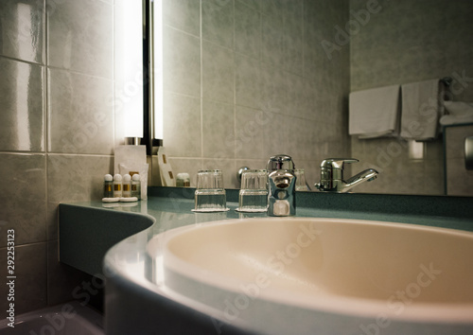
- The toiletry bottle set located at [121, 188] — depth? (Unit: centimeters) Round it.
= 129
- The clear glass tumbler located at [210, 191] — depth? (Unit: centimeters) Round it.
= 104
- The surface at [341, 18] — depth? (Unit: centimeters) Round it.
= 101
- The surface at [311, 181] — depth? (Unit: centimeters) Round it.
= 106
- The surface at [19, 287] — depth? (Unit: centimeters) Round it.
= 117
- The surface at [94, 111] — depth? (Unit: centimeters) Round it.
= 133
